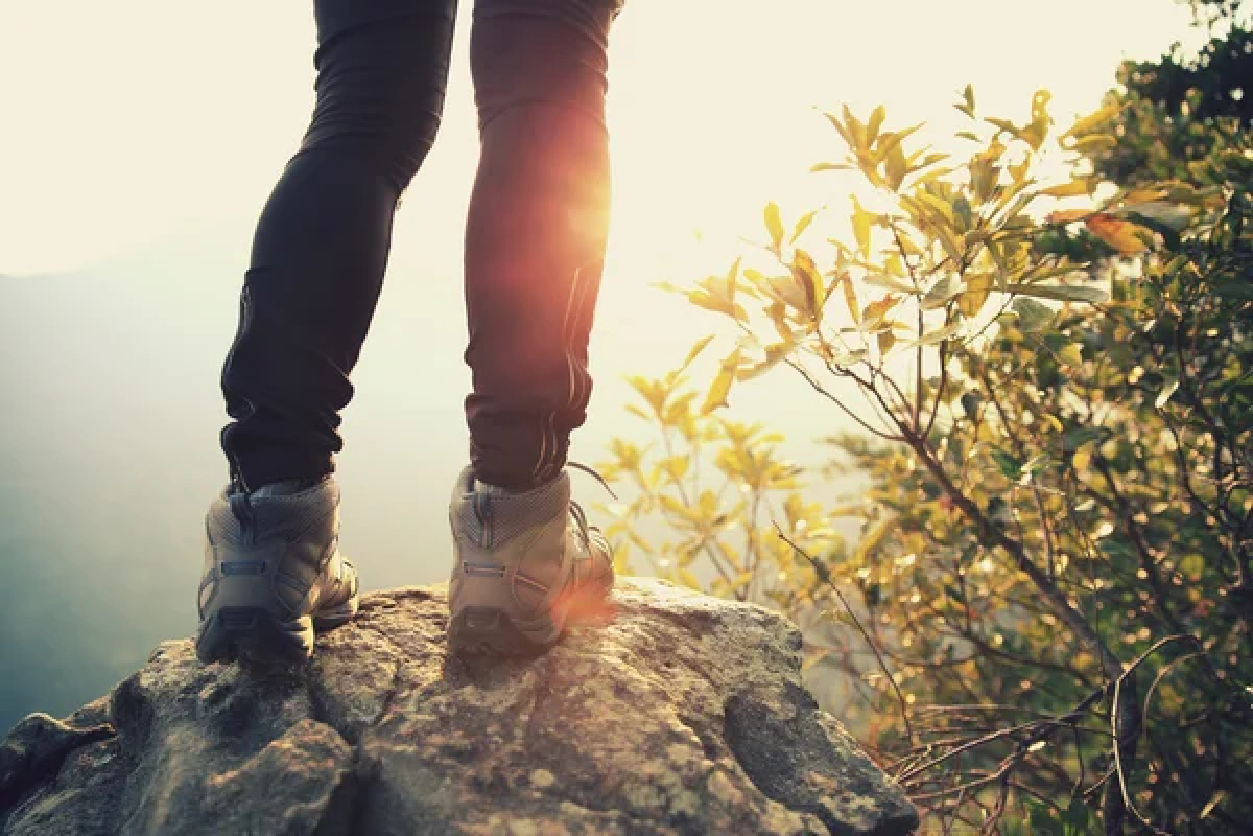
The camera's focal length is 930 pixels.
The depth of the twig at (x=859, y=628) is 36.8 inches.
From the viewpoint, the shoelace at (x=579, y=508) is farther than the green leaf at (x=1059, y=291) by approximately 8.7 inches.
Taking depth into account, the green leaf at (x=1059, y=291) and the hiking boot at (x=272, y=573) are 24.6 inches apart.
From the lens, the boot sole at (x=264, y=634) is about 27.2 inches away.
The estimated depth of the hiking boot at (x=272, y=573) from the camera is 27.5 inches.
